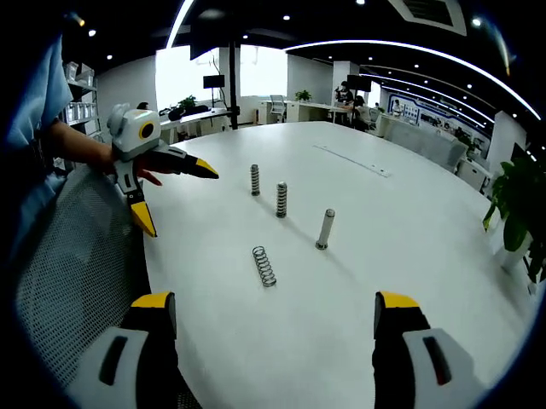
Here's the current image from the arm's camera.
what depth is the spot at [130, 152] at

approx. 18.1 cm

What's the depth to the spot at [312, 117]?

approx. 370.2 cm

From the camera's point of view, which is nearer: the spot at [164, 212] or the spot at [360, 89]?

the spot at [164, 212]

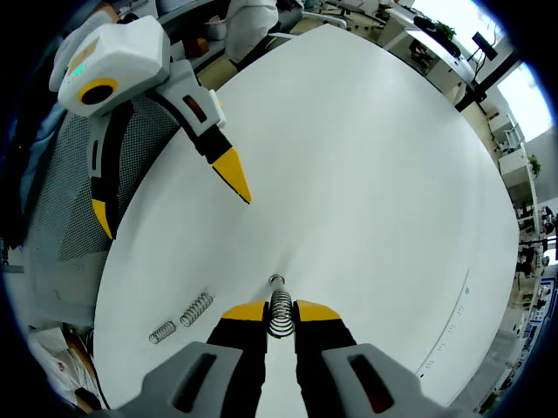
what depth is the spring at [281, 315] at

approx. 9.7 cm

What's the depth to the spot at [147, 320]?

approx. 17.1 cm

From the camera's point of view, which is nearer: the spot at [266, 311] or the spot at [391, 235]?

the spot at [266, 311]

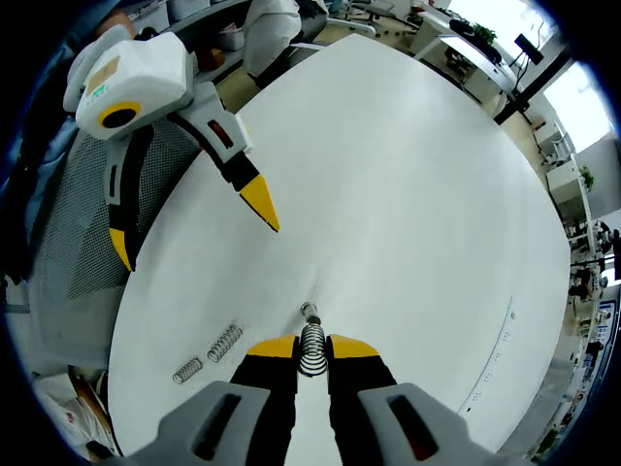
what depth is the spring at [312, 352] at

approx. 9.8 cm

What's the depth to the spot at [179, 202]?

approx. 21.4 cm

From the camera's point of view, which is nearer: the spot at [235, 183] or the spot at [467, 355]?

the spot at [235, 183]

